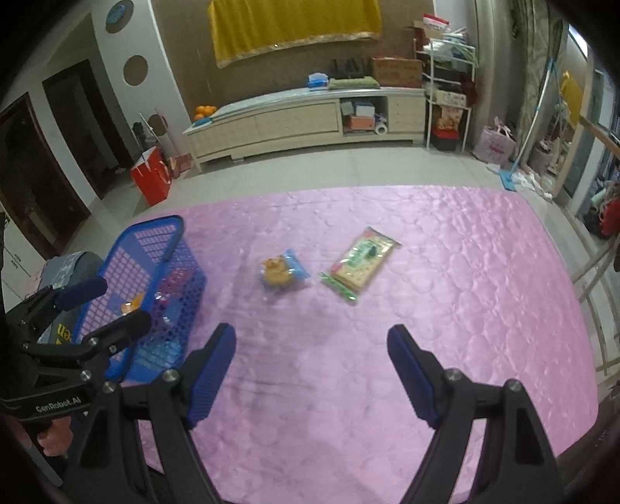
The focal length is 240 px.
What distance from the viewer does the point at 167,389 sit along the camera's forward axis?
61mm

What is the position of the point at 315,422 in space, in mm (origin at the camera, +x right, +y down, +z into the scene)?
(5, 193, 242)

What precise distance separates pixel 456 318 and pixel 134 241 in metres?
0.561

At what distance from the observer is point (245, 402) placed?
0.267 metres

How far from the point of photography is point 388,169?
1.283 metres

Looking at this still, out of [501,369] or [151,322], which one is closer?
[151,322]

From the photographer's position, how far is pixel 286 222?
18.19 inches

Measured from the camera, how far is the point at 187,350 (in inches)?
12.72

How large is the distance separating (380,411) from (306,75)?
194.3 centimetres

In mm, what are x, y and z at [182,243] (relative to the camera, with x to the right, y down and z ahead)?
(-199, -31, 331)

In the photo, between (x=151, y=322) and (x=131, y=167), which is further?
(x=131, y=167)

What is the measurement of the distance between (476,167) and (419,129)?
47.3 cm

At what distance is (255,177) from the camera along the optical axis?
144.3cm

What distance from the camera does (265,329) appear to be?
33.1 centimetres

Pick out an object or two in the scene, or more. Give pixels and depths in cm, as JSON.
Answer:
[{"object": "shelf rack", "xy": [448, 85], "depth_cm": 100.6}, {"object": "long beige TV cabinet", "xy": [302, 120], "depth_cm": 136.7}, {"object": "green cracker pack", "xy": [359, 262], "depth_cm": 36.0}, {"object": "red paper bag", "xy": [151, 180], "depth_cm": 138.6}]

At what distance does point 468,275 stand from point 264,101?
154.2cm

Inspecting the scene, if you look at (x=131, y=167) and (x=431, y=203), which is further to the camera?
(x=131, y=167)

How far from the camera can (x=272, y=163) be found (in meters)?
1.520
